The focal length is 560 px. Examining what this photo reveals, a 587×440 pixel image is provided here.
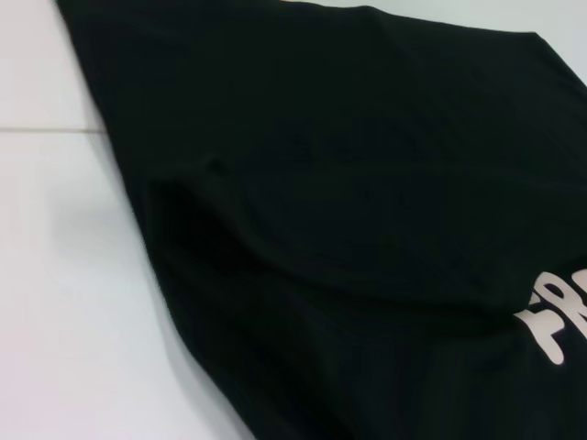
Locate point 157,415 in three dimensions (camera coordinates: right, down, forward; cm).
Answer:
(-4.8, 7.2, 20.9)

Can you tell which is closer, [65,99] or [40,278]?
[40,278]

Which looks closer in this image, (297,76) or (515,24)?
(297,76)

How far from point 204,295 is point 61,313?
5.9 cm

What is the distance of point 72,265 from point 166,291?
4.1cm

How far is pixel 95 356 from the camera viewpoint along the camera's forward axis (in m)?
0.216

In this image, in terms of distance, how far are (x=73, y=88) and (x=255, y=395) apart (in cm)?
20.0

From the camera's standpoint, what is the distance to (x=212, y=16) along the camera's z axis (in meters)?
0.406

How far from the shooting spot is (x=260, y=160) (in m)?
0.336

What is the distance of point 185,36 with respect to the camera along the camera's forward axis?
38.0 centimetres

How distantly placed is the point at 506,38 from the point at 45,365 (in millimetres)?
550

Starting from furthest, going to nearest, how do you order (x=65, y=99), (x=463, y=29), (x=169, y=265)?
(x=463, y=29)
(x=65, y=99)
(x=169, y=265)

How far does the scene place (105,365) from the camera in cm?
21.5

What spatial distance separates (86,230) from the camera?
254 millimetres

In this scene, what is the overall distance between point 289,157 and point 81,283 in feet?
0.519

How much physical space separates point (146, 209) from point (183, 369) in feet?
0.273

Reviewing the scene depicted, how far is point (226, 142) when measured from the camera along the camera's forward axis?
13.19 inches

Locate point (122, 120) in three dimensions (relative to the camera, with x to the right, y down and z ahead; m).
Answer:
(-0.091, -0.057, 0.312)

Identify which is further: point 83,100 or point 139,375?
point 83,100

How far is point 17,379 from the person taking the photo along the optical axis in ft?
0.658

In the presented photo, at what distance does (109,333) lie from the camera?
0.737ft

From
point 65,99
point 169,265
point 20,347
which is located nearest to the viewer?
point 20,347

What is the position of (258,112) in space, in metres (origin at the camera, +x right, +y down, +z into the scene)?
(-0.019, -0.073, 0.365)
